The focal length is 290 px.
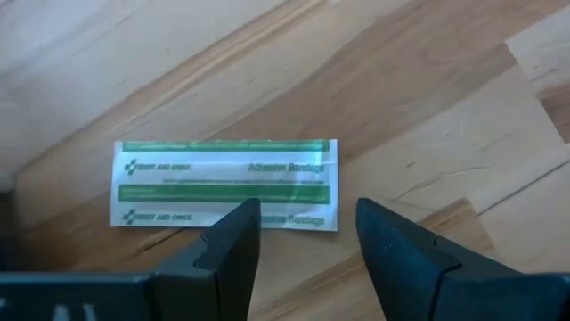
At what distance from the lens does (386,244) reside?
0.083 metres

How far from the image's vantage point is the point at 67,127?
4.77 inches

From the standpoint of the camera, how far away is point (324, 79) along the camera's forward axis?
0.375 ft

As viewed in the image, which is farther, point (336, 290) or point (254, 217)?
point (336, 290)

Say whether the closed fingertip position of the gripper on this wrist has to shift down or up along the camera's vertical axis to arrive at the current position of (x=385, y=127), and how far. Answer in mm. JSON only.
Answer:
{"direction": "up", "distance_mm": 33}

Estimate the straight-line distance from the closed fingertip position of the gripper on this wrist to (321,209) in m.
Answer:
0.007

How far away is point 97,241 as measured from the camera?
122 millimetres

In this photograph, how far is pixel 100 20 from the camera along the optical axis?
0.391 feet

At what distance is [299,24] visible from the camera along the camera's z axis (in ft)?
0.375

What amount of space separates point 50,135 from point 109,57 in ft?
0.138

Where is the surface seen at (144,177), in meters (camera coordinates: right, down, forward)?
(-0.059, 0.006, 0.120)

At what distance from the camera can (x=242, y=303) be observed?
0.277ft

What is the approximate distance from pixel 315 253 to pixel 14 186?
0.432 ft

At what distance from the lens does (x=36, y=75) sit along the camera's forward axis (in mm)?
121

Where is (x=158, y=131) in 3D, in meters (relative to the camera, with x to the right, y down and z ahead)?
(-0.053, -0.013, 0.119)

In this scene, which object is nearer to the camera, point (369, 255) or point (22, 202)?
point (369, 255)

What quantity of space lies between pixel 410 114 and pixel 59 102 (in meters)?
0.145

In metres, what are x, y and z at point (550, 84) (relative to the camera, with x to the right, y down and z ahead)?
(0.101, -0.030, 0.109)

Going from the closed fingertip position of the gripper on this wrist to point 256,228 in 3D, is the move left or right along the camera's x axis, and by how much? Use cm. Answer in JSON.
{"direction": "left", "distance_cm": 2.0}

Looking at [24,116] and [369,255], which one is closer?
[369,255]

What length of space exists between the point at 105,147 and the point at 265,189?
70 millimetres

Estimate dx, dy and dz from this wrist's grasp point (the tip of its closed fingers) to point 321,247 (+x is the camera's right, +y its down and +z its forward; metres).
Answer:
(0.004, 0.015, 0.007)

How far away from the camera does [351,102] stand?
11.4cm

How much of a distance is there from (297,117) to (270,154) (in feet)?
0.060

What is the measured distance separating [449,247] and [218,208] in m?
0.083
